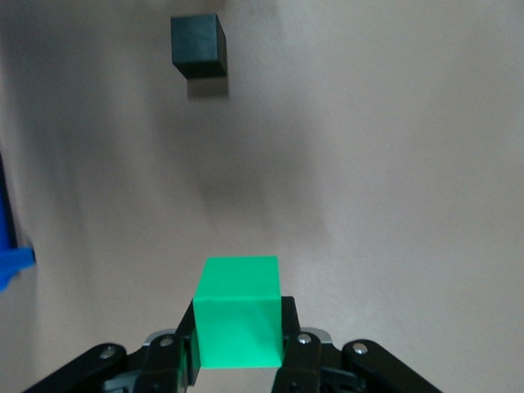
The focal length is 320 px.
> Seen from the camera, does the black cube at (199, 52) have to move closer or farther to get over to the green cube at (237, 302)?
closer
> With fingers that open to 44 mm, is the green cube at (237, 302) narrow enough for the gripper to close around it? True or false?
true
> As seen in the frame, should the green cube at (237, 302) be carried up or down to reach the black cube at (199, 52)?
up
